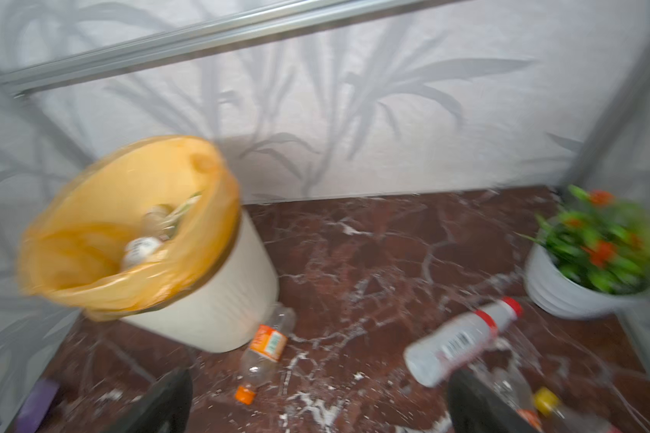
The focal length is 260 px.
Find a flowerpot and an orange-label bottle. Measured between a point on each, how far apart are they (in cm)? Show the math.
Flowerpot: pixel (559, 295), depth: about 37.6 cm
Orange-label bottle: pixel (269, 342), depth: about 45.1 cm
Difference in the image plane: about 44.4 cm
Depth difference = 45.1 - 37.6 = 7.5 cm
Distance = sqrt(difference in the image plane^2 + depth difference^2) = sqrt(44.4^2 + 7.5^2) = 45.0 cm
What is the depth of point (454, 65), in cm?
45.4
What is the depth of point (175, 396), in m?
0.085
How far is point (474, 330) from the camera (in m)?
0.395
